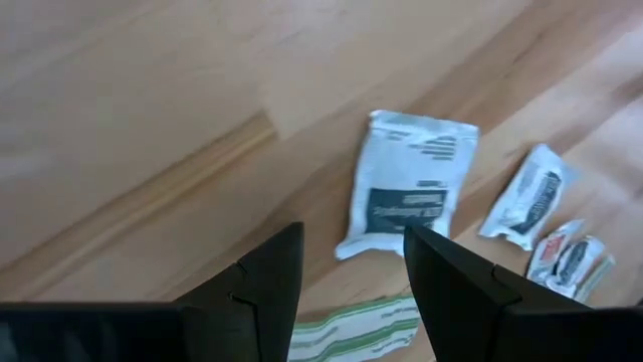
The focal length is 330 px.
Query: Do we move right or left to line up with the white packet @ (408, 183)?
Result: Right.
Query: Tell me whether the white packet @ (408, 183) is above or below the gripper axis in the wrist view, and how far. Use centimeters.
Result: 1.8 cm up.
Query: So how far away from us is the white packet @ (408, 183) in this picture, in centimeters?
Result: Around 10.9 cm.
